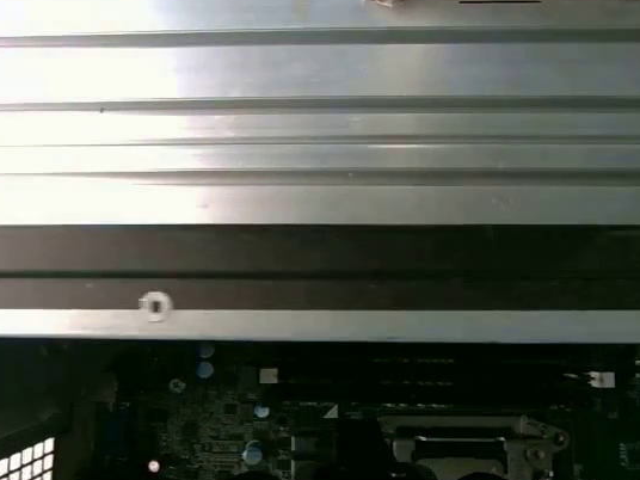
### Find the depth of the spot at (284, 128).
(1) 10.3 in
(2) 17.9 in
1

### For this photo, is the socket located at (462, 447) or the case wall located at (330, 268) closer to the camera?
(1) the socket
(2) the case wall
2

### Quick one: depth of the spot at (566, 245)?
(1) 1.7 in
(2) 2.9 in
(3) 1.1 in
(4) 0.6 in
2

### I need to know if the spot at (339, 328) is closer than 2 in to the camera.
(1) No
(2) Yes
1

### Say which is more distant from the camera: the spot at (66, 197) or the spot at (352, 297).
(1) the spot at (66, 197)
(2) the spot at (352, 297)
1

